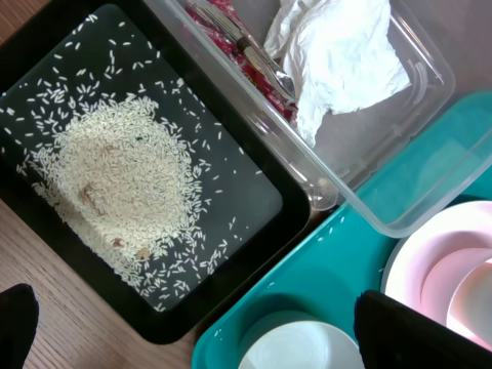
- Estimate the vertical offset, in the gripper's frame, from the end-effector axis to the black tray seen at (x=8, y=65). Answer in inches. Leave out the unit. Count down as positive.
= -1.6
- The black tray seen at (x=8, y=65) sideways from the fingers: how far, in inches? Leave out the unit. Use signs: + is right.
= -6.2
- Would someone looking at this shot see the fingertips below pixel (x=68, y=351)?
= no
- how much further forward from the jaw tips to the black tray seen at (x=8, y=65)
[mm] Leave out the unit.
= 219
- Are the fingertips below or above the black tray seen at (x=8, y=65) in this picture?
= below
